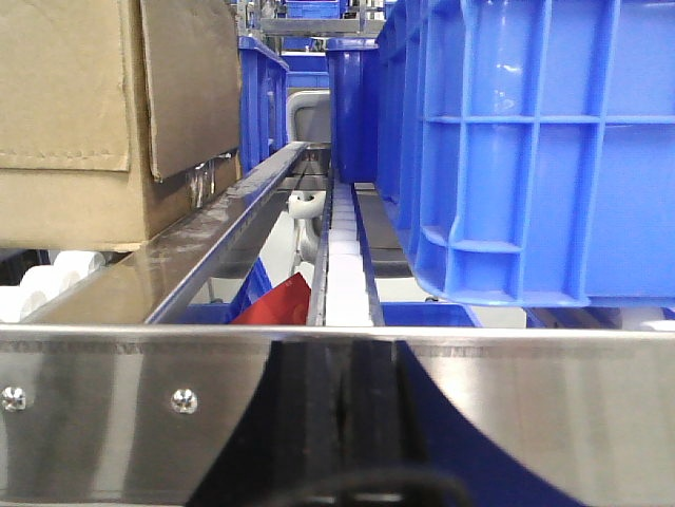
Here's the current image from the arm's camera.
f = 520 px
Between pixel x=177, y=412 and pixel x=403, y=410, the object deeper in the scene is pixel x=177, y=412.
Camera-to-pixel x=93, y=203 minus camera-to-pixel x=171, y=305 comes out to 9.4 cm.
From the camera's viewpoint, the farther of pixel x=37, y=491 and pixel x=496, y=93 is pixel x=496, y=93.
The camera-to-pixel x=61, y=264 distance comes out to 31.4 cm.
